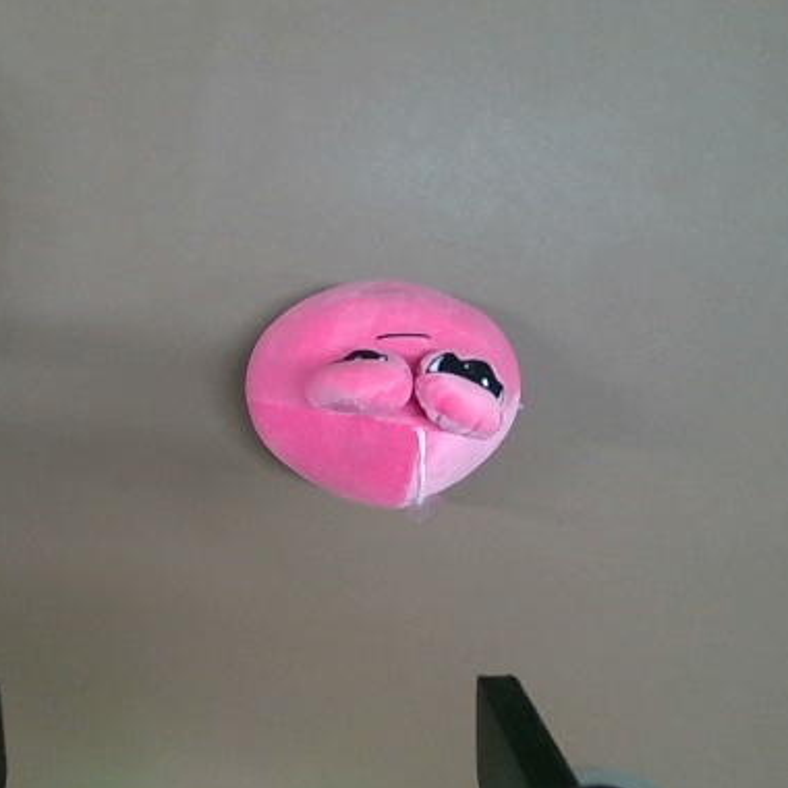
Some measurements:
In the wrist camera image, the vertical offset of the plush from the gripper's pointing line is 0.04 m up.
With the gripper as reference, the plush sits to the right.
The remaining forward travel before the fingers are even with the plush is 0.28 m.
